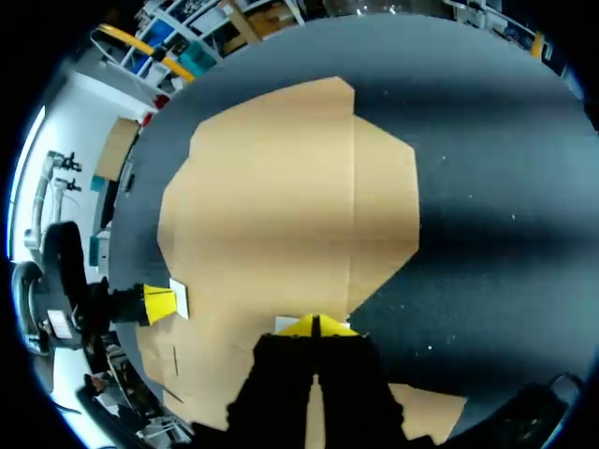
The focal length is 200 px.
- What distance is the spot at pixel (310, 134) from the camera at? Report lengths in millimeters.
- Maybe 128 mm.
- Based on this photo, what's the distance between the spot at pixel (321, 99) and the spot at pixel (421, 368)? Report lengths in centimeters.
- 20.3 cm
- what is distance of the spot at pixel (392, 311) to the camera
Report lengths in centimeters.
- It's roughly 9.8 cm from the lens.
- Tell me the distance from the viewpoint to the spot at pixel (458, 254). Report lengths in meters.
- Roughly 0.087 m from the viewpoint.
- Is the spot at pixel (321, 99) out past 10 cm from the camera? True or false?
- true
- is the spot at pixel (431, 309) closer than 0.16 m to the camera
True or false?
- true
